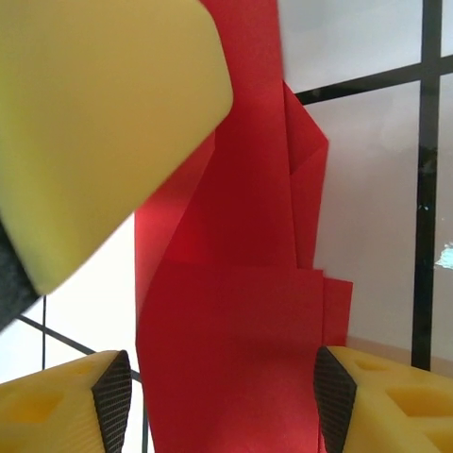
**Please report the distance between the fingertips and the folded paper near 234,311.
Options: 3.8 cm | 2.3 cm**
2.3 cm

